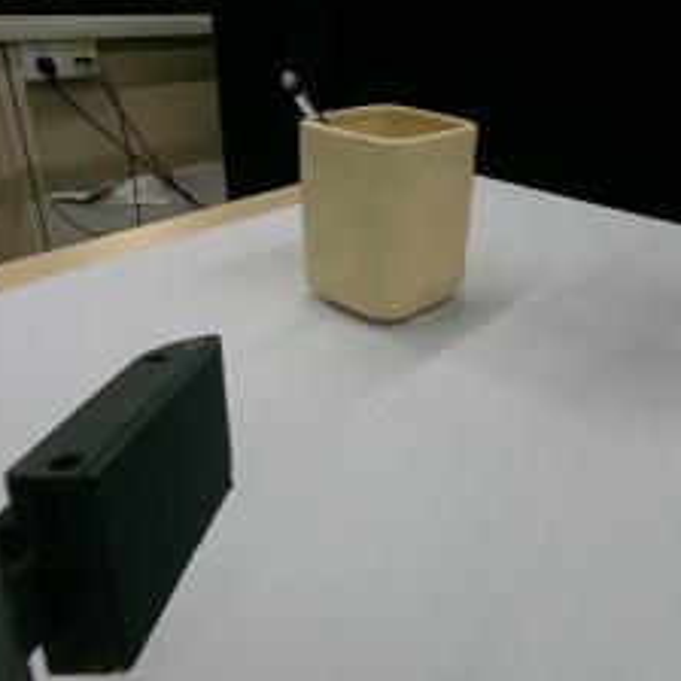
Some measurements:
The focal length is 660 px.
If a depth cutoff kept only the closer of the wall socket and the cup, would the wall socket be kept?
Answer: No
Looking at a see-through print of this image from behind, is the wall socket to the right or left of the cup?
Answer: Right
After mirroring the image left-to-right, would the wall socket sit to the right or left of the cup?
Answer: Right
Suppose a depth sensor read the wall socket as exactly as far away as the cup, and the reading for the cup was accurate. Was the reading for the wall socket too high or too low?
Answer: Too low
